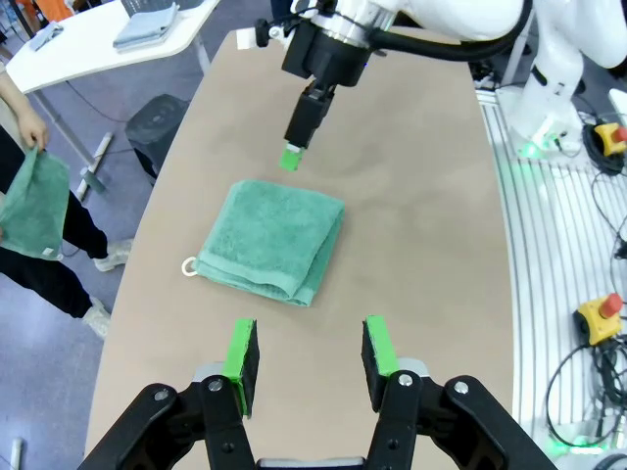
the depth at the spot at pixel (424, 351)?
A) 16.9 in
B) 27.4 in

A) 16.9 in

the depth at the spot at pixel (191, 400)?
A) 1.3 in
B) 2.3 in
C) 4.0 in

C) 4.0 in

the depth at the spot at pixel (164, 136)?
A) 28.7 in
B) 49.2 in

B) 49.2 in

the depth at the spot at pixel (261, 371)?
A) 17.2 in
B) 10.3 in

A) 17.2 in

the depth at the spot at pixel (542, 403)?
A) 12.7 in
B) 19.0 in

B) 19.0 in

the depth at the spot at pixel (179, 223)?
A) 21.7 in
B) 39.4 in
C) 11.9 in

A) 21.7 in

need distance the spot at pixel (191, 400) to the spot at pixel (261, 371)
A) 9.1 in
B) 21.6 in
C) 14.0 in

C) 14.0 in

